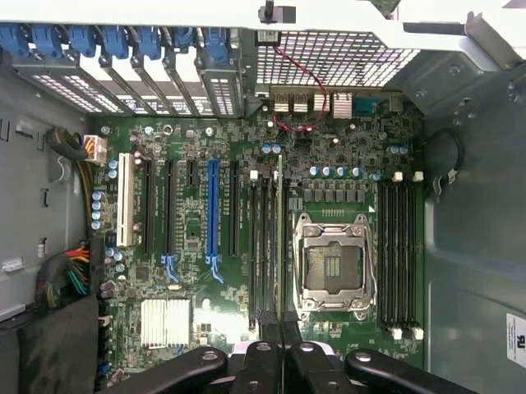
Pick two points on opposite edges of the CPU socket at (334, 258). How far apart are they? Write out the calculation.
True size: about 8.4 cm
Edge pixels: (334, 223), (334, 310)
Size in pixels = 310 - 223 = 87 px
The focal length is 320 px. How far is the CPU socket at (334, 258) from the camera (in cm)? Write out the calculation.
Distance from the camera = focal length * true size / size in pixels = 320 * 8.4 / 87 = 30.9 cm
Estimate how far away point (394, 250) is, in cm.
31.7
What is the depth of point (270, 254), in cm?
31.4
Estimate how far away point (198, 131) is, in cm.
31.8
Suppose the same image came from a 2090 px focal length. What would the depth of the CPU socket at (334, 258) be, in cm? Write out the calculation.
Distance from the camera = focal length * true size / size in pixels = 2090 * 8.4 / 87 = 201.8 cm
